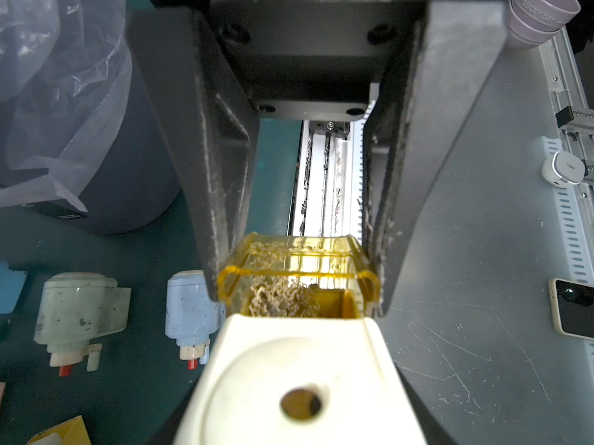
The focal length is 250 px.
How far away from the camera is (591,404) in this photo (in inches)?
14.40

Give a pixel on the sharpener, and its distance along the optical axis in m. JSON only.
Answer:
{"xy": [292, 380], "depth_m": 0.058}

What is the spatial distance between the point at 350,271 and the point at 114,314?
1.065 feet

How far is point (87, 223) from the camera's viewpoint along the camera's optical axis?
0.29 meters

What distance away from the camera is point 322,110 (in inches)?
3.87

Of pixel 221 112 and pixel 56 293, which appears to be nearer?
pixel 221 112

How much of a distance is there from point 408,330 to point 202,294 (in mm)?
283

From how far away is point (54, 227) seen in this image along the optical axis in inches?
13.82

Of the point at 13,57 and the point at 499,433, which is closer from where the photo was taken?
the point at 13,57

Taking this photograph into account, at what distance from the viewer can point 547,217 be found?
0.43 m

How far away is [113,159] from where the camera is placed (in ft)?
0.72

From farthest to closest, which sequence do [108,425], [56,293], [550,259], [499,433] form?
[550,259]
[499,433]
[108,425]
[56,293]

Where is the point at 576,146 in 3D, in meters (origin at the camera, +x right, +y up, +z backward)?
(0.540, 0.137, -0.483)

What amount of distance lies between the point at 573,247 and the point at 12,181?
70.4cm

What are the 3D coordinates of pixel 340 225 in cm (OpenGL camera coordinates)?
(6.8, -0.4, -39.3)

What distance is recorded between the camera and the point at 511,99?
49.6 centimetres

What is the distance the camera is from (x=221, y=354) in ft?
0.21

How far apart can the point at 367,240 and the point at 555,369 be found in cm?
48.8
